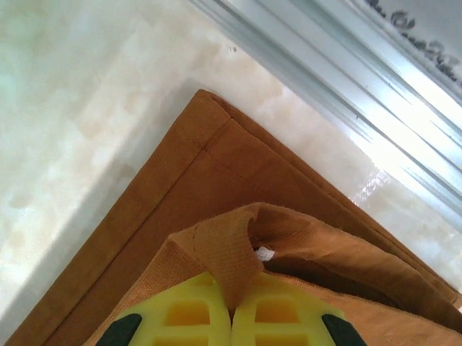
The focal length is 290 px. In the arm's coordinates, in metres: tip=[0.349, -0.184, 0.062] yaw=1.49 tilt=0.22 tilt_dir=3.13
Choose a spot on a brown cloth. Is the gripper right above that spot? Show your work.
Brown cloth: pixel (217, 163)
Spot straight below the gripper: (233, 220)
Error right in the picture ≈ -0.007 m
Error up in the picture ≈ 0.030 m
Picture right, in the arm's axes = (cos(yaw), sin(yaw)) = (cos(1.49), sin(1.49)) = (0.081, 0.997)
Picture up, in the arm's axes = (-sin(yaw), cos(yaw)) = (-0.997, 0.081)
Move = error right · picture right + error up · picture up = -0.007 · (0.081, 0.997) + 0.030 · (-0.997, 0.081) = (-0.030, -0.005) m
Target = tip + move = (0.349, -0.184) + (-0.030, -0.005) = (0.319, -0.189) m
Distance to move = √((-0.030)² + (-0.005)²) = 0.030 m
Lined up (within 0.02 m)? 0.030 ≥ 0.02, so no
